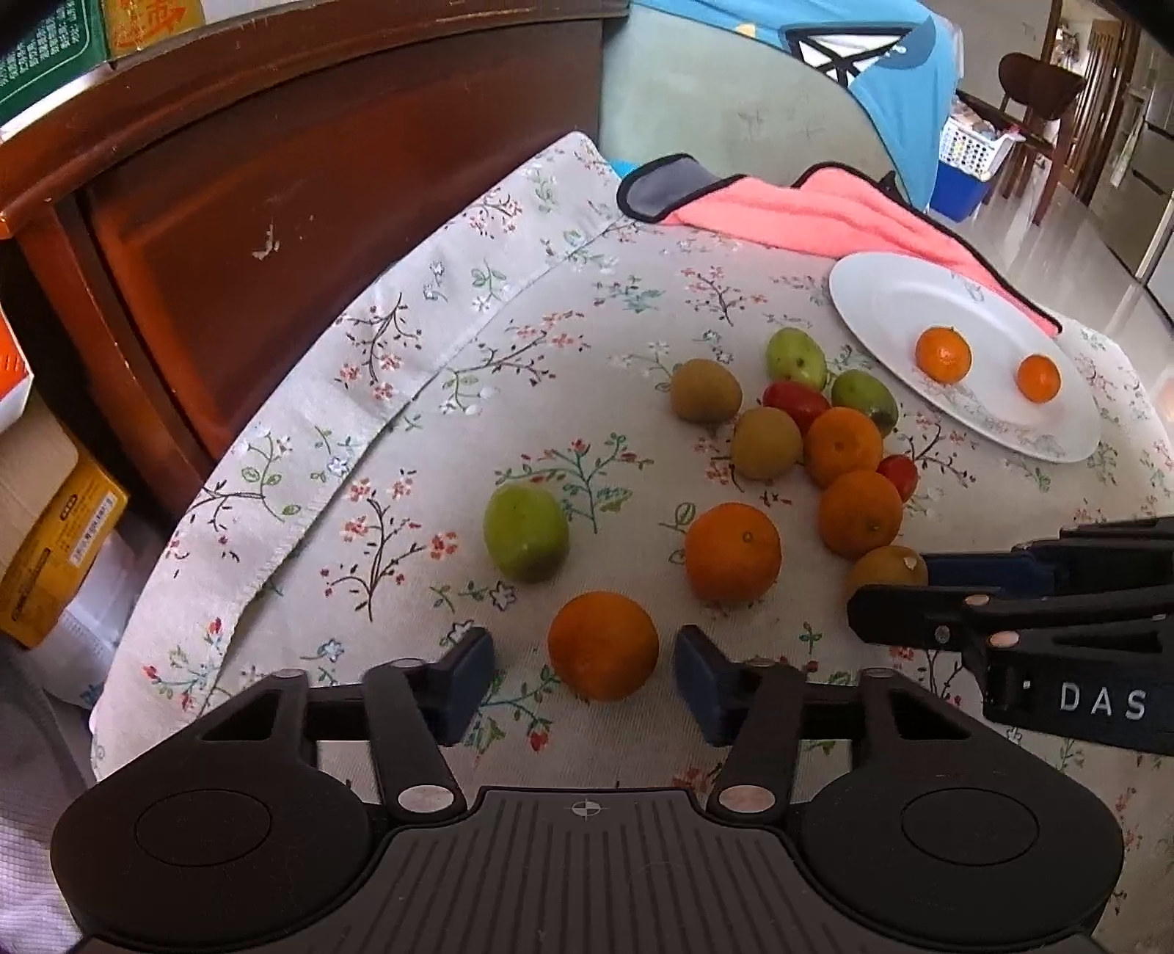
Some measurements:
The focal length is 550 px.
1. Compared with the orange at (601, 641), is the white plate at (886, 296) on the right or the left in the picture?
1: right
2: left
1
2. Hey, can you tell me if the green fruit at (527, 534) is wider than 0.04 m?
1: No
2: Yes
1
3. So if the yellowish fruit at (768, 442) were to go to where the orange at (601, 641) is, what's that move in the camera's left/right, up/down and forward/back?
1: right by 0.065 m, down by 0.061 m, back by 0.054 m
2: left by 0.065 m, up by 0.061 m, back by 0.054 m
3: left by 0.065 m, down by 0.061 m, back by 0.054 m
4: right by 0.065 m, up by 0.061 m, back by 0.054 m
3
